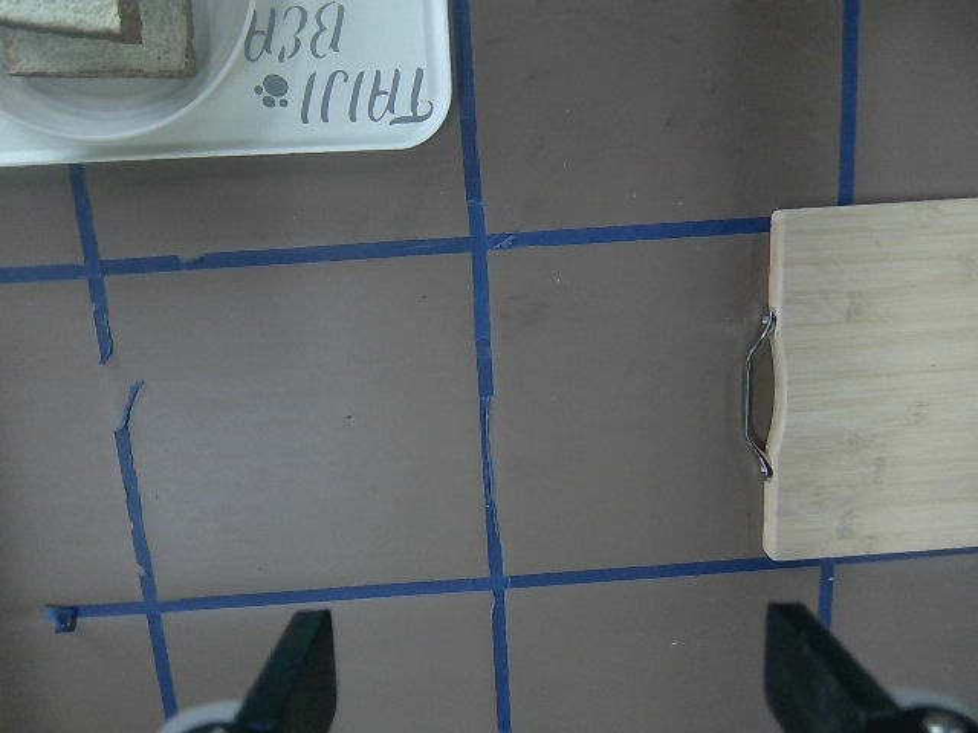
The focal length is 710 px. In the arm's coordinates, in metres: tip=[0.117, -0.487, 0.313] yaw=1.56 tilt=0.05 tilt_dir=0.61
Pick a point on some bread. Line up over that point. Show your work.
Bread: at (32, 54)
Where the gripper would land: (497, 382)
Offset right in the image ≈ -0.263 m
Offset up in the image ≈ 0.204 m
Image right, in the arm's axes = (cos(yaw), sin(yaw)) = (cos(1.56), sin(1.56)) = (0.011, 1.000)
Image up, in the arm's axes = (-sin(yaw), cos(yaw)) = (-1.000, 0.011)
Move = offset right · image right + offset up · image up = -0.263 · (0.011, 1.000) + 0.204 · (-1.000, 0.011) = (-0.207, -0.261) m
New position = tip + move = (0.117, -0.487) + (-0.207, -0.261) = (-0.090, -0.748) m
Length of the move = √((-0.207)² + (-0.261)²) = 0.333 m
Lined up before the move (within 0.02 m)? 0.333 ≥ 0.02, so no
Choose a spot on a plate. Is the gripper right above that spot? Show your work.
Plate: at (97, 110)
Where the gripper would land: (497, 382)
Offset right in the image ≈ -0.241 m
Offset up in the image ≈ 0.176 m
Image right, in the arm's axes = (cos(yaw), sin(yaw)) = (cos(1.56), sin(1.56)) = (0.011, 1.000)
Image up, in the arm's axes = (-sin(yaw), cos(yaw)) = (-1.000, 0.011)
Move = offset right · image right + offset up · image up = -0.241 · (0.011, 1.000) + 0.176 · (-1.000, 0.011) = (-0.179, -0.239) m
New position = tip + move = (0.117, -0.487) + (-0.179, -0.239) = (-0.062, -0.726) m
Length of the move = √((-0.179)² + (-0.239)²) = 0.299 m
Lined up (within 0.02 m)? 0.299 ≥ 0.02, so no
